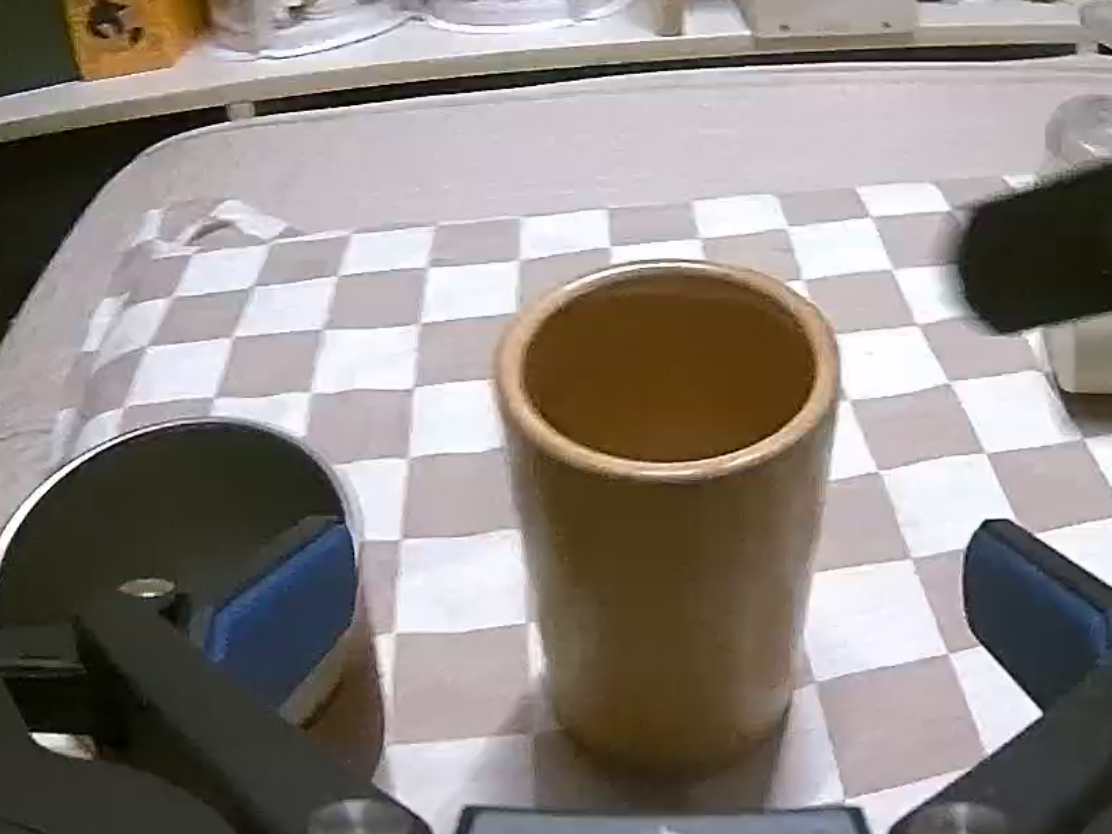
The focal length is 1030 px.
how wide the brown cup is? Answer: 6.3 cm wide.
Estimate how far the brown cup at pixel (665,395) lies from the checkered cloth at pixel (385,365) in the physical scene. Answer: Estimated: 18.5 cm.
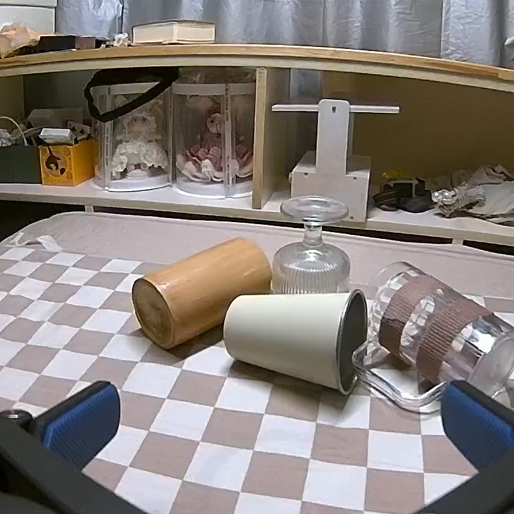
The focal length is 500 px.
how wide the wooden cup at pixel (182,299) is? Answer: 6.7 cm wide.
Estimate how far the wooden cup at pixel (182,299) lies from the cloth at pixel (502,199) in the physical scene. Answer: Estimated: 67.8 cm.
